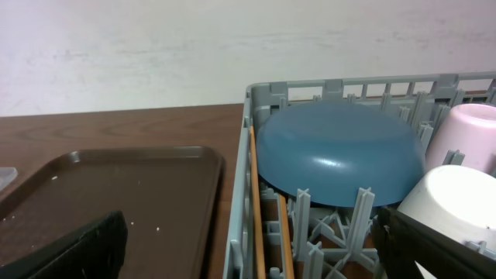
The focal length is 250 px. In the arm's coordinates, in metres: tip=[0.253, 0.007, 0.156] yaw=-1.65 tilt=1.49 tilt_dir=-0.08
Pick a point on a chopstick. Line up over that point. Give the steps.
Chopstick: at (256, 191)
Where the gripper would land: below the image
Error right in the image: about 0.001 m
Error up in the image: about 0.136 m
Image right, in the arm's axes = (cos(yaw), sin(yaw)) = (cos(-1.65), sin(-1.65)) = (-0.079, -0.997)
Image up, in the arm's axes = (-sin(yaw), cos(yaw)) = (0.997, -0.079)
Move = error right * image right + error up * image up = 0.001 * (-0.079, -0.997) + 0.136 * (0.997, -0.079) = (0.136, -0.012) m
Target = tip + move = (0.253, 0.007) + (0.136, -0.012) = (0.389, -0.005) m
Distance to move = sqrt(0.136^2 + (-0.012)^2) = 0.137 m
Already lined up (within 0.02 m)? 0.137 >= 0.02, so no
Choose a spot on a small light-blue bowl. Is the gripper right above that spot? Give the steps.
Small light-blue bowl: at (336, 147)
Where the gripper would land: below the image
Error right in the image: about 0.082 m
Error up in the image: about 0.142 m
Image right, in the arm's axes = (cos(yaw), sin(yaw)) = (cos(-1.65), sin(-1.65)) = (-0.079, -0.997)
Image up, in the arm's axes = (-sin(yaw), cos(yaw)) = (0.997, -0.079)
Move = error right * image right + error up * image up = 0.082 * (-0.079, -0.997) + 0.142 * (0.997, -0.079) = (0.135, -0.093) m
Target = tip + move = (0.253, 0.007) + (0.135, -0.093) = (0.388, -0.086) m
Distance to move = sqrt(0.135^2 + (-0.093)^2) = 0.164 m
Lined up (within 0.02 m)? 0.164 >= 0.02, so no
